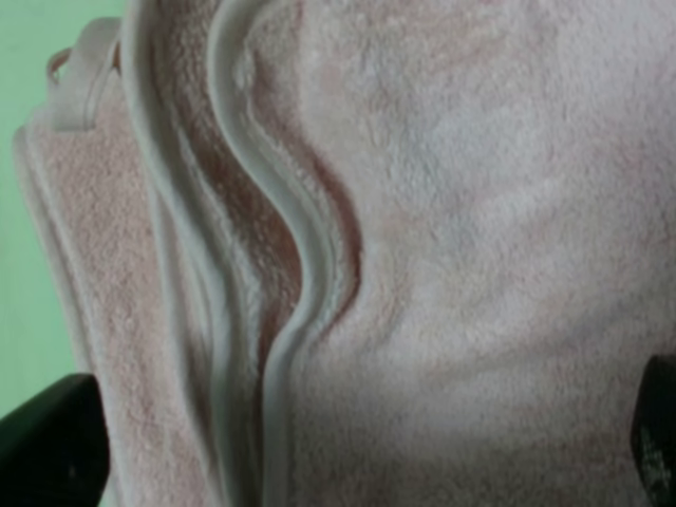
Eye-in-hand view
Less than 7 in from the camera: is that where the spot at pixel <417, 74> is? Yes
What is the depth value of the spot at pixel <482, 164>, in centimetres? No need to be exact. 13 cm
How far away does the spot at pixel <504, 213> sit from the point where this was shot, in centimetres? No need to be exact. 13 cm
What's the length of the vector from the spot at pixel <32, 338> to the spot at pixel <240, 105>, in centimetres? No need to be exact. 12 cm
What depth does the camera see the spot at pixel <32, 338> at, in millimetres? 208 mm
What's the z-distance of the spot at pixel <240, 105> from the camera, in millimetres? 143 mm
